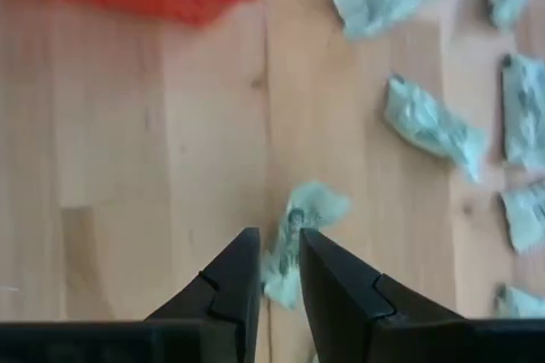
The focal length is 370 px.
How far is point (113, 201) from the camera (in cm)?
15.3
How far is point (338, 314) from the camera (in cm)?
7.6
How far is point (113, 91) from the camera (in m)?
0.153
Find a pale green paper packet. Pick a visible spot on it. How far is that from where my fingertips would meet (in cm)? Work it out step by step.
Where the fingertips would meet: at (288, 248), depth: about 10.9 cm
Pale green paper packet: at (432, 129), depth: about 17.1 cm
Forward = object depth - fingertip depth = 17.1 - 10.9 = 6.2 cm
Right of the fingertips: about 7.3 cm
Down from the fingertips: about -4.4 cm
Distance = sqrt(forward^2 + right^2 + down^2) = sqrt(6.2^2 + 7.3^2 + (-4.4)^2) = 10.5 cm
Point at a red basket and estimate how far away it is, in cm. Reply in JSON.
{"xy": [145, 0], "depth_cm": 14.9}
